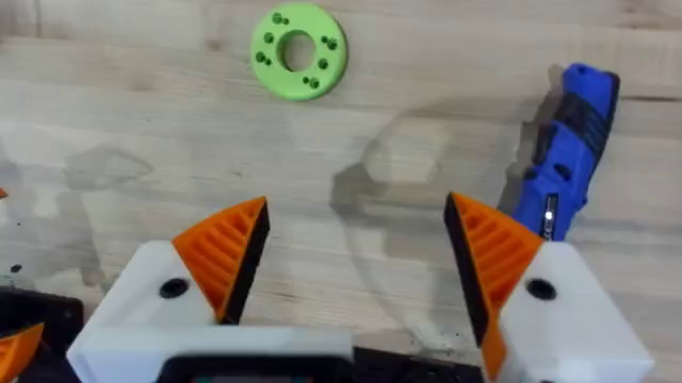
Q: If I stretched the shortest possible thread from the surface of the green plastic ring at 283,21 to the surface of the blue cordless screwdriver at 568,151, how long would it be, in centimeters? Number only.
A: 18.0
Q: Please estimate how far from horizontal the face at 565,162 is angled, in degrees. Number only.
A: 11
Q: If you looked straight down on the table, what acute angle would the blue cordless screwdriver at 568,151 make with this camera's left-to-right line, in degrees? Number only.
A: 73
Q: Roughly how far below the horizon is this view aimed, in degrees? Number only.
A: 78
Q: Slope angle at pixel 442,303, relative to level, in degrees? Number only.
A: 0
